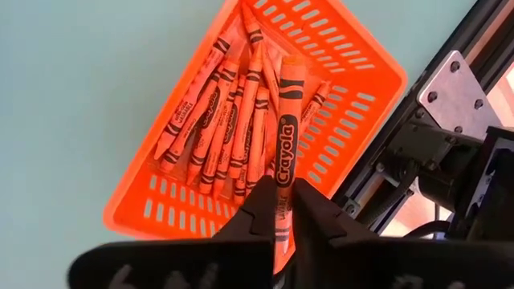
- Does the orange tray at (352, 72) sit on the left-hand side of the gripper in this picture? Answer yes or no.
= No
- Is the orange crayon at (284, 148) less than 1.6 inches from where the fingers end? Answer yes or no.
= Yes
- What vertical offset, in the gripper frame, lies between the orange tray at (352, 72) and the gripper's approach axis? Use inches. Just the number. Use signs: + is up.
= 1.6
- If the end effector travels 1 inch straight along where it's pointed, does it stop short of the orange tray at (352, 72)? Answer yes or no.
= Yes
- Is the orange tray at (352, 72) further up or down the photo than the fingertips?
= Up
